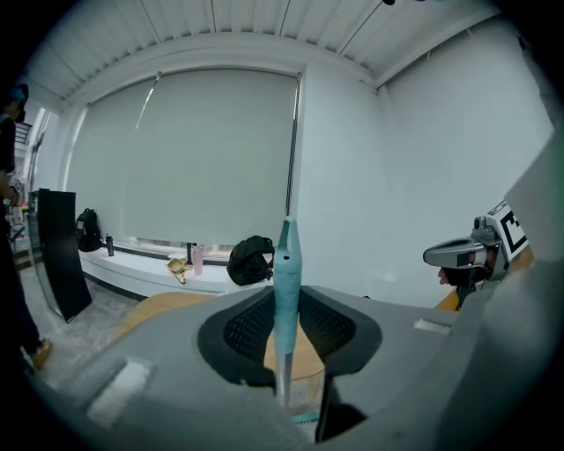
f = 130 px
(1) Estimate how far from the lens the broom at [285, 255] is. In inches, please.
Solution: 3.8 in.
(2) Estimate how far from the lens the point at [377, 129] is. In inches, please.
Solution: 43.6 in.
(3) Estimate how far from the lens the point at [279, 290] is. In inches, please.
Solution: 3.7 in.
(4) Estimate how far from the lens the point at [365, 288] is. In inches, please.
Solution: 49.5 in.
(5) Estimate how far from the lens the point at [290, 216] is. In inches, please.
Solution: 46.6 in.
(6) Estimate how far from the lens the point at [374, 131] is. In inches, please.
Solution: 43.3 in.
